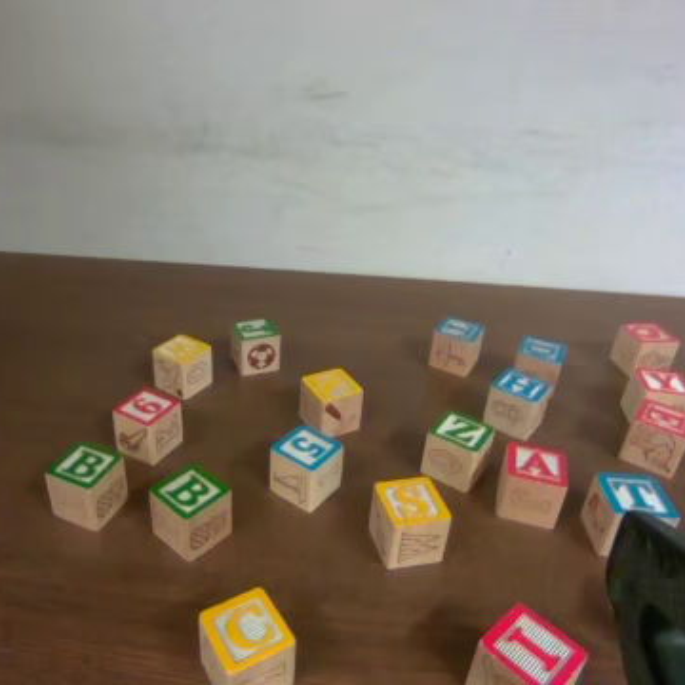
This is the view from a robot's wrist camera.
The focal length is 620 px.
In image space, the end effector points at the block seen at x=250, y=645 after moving down.
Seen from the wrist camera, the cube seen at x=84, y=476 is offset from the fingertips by 3.7 inches left.
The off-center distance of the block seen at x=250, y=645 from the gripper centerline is 0.2 inches left.
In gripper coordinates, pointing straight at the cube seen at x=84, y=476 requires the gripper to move down.
